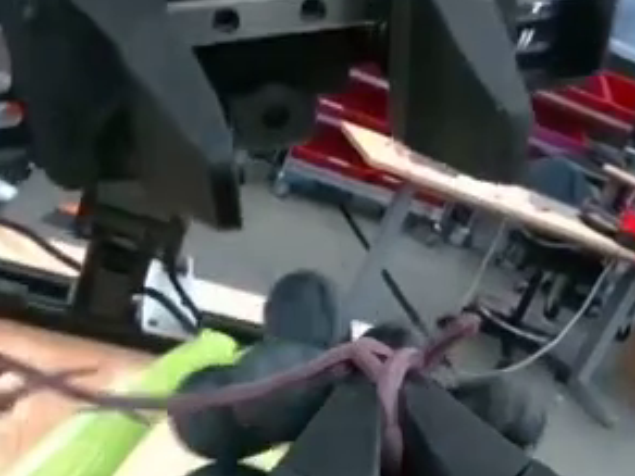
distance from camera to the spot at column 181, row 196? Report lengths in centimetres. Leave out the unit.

12.2

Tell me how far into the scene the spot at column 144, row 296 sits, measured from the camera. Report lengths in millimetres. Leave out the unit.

617

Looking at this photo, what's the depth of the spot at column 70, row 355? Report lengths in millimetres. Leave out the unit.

553

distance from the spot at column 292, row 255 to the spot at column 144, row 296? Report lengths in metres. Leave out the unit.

2.647

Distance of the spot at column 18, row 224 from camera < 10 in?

no

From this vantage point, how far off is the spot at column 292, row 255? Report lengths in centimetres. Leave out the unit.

326.3

